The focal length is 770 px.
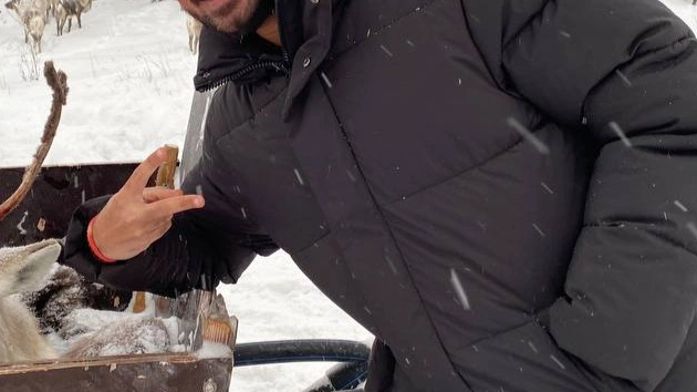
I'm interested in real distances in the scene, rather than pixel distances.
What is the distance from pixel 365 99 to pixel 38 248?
172 centimetres

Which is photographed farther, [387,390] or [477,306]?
[387,390]

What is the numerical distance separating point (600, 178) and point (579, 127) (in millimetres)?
190

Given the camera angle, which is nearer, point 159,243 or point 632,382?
point 632,382

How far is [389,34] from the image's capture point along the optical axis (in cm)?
202

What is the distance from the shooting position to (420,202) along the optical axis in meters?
2.02

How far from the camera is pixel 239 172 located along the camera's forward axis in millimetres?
2341

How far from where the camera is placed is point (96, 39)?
2489cm

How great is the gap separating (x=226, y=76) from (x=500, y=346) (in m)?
1.04

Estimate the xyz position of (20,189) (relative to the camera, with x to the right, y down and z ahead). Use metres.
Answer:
(-1.41, -0.02, 3.14)

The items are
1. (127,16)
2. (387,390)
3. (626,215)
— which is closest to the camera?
(626,215)

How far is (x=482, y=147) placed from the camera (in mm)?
2005

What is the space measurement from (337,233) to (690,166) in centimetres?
85

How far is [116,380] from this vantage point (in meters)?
2.16

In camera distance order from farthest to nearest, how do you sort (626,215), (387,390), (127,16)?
(127,16), (387,390), (626,215)

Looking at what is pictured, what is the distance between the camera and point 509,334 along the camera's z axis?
6.62ft

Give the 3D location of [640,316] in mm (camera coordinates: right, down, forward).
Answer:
(641, 267, 1866)

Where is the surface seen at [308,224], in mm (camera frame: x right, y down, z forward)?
(-122, 82, 2257)

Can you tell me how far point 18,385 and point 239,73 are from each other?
1.10 metres

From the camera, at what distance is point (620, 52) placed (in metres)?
1.86

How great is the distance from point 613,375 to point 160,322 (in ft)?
6.90

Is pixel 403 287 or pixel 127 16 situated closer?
pixel 403 287

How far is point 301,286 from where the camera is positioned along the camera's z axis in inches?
247
